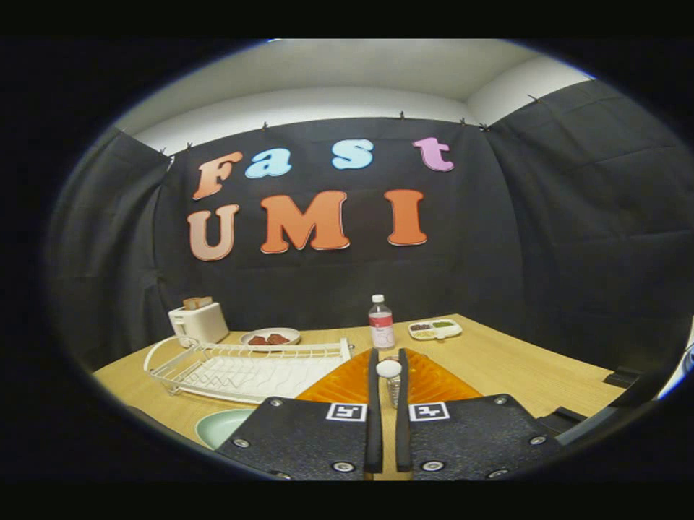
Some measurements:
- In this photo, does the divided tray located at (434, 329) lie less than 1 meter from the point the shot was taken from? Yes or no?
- Yes
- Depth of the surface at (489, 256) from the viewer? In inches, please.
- That's 33 inches.
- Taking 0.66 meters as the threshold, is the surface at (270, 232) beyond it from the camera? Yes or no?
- Yes
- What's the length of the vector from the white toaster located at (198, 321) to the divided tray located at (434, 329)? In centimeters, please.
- 74 centimeters or so.
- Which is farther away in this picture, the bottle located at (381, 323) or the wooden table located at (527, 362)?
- Probably the bottle.
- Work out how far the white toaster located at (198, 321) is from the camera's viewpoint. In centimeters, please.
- That's 63 centimeters.
